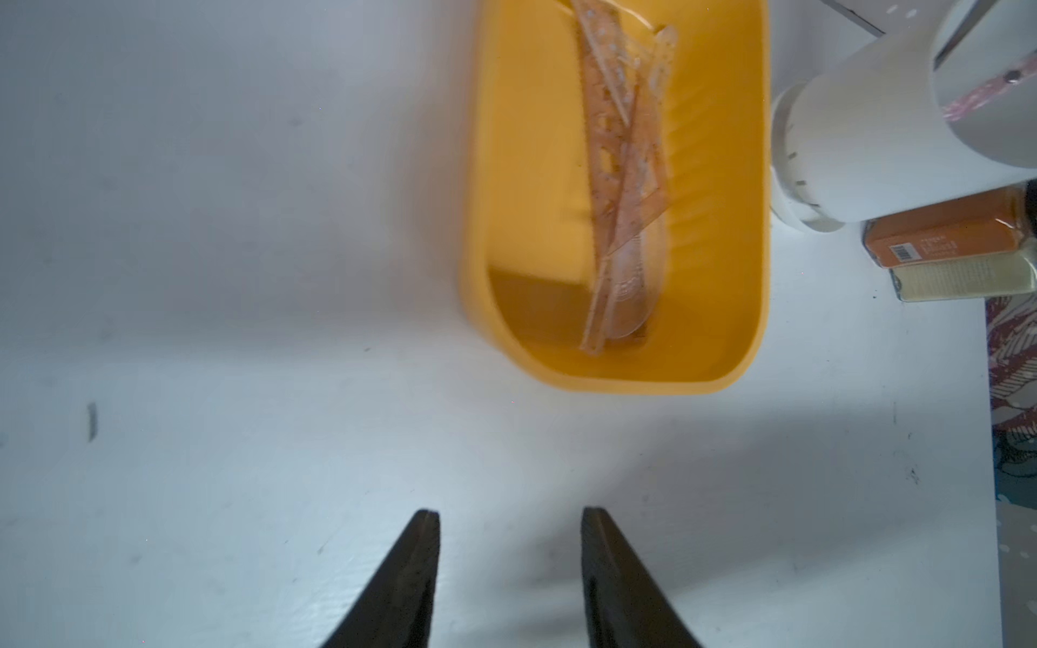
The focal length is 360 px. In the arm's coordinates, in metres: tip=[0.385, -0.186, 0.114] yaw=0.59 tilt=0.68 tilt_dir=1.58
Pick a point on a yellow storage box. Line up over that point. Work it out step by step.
Yellow storage box: at (724, 224)
Where the gripper would land: (433, 437)
Gap right in the image ≈ 0.160 m
Gap up in the image ≈ 0.111 m
Image right, in the arm's axes = (cos(yaw), sin(yaw)) = (cos(0.59), sin(0.59)) = (0.831, 0.556)
Image up, in the arm's axes = (-sin(yaw), cos(yaw)) = (-0.556, 0.831)
Move = gap right · image right + gap up · image up = 0.160 · (0.831, 0.556) + 0.111 · (-0.556, 0.831) = (0.071, 0.181) m
New position = tip + move = (0.385, -0.186) + (0.071, 0.181) = (0.456, -0.005) m
Length of the move = √(0.071² + 0.181²) = 0.194 m
Lined up to begin with (within 0.02 m)? 0.194 ≥ 0.02, so no
